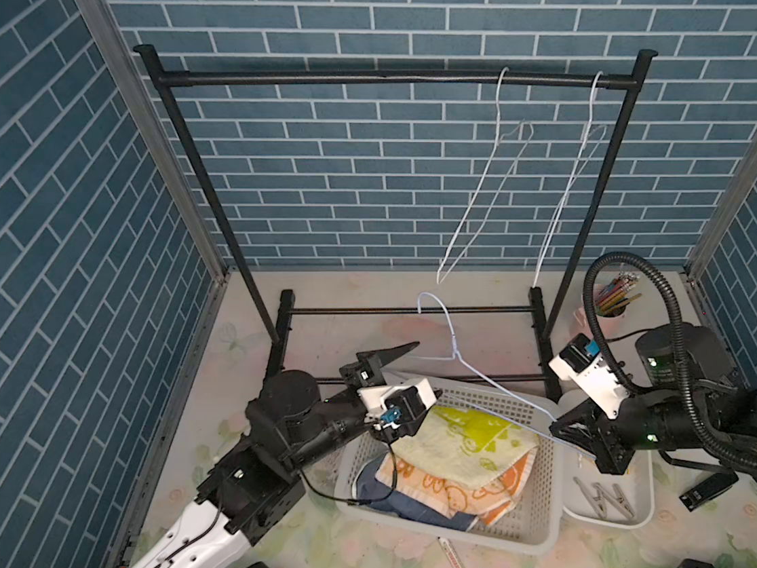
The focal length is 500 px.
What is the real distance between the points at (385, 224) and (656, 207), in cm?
61.8
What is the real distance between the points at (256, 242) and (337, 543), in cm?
71.6
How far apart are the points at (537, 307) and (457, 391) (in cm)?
33.8
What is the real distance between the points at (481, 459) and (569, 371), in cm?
34.7
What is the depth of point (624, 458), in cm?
54.8
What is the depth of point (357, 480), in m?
0.817
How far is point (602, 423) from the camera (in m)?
0.533
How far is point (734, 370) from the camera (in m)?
0.469
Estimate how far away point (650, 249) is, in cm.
124.8
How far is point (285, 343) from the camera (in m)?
1.081
